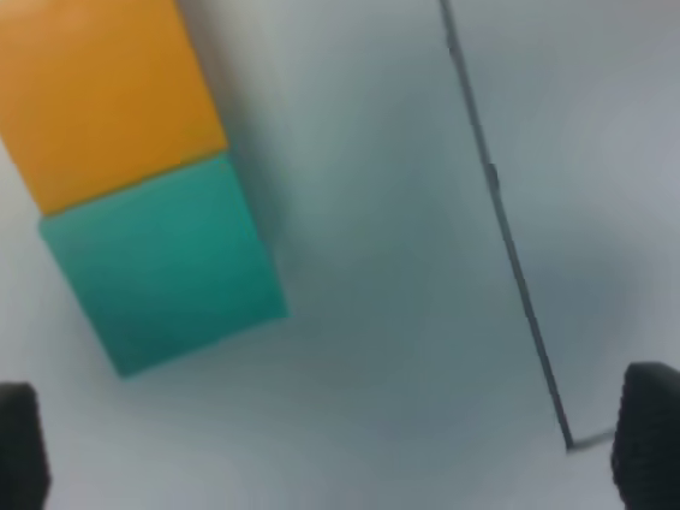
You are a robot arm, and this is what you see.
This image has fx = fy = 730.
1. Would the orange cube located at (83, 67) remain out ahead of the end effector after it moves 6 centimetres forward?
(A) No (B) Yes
(A)
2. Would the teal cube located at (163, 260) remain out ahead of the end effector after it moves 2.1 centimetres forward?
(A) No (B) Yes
(B)
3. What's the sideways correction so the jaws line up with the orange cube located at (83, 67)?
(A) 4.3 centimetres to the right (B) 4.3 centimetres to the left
(B)
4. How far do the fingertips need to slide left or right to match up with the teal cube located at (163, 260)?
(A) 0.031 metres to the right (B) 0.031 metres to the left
(B)
